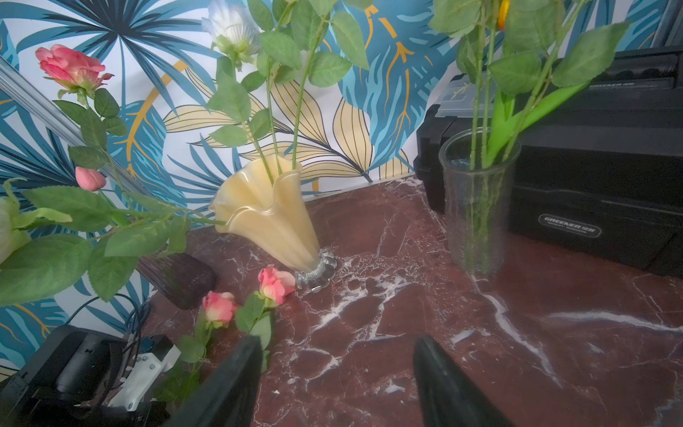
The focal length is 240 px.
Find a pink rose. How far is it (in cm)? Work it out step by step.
Location: (278, 282)
Edges: (259, 272), (289, 293)
Apparent span = √((289 − 259)² + (293 − 272)²) = 37 px
Real span ≈ 6.7 cm
Distance = focal length × real span / apparent span = 240 × 6.7 / 37 = 43.5 cm
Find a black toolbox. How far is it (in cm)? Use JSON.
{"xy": [598, 187], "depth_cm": 26.5}
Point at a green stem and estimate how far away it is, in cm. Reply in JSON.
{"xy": [321, 25], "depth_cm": 22.7}
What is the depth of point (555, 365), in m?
0.28
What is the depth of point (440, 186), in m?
0.41
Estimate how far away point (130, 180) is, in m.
0.70
